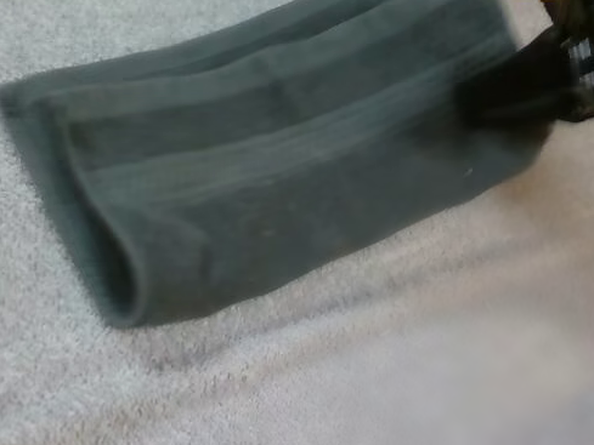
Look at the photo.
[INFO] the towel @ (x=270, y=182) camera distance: 35 cm
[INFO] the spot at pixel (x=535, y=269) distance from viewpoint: 44 cm
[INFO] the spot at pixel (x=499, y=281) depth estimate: 42 cm
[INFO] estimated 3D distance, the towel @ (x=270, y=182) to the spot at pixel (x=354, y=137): 6 cm
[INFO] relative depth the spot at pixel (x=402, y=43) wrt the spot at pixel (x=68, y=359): 15 cm
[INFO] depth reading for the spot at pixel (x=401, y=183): 40 cm
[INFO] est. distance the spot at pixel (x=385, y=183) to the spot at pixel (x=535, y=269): 11 cm
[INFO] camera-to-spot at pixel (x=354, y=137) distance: 39 cm
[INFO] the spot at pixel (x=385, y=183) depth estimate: 40 cm
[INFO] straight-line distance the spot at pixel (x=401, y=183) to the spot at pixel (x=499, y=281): 8 cm
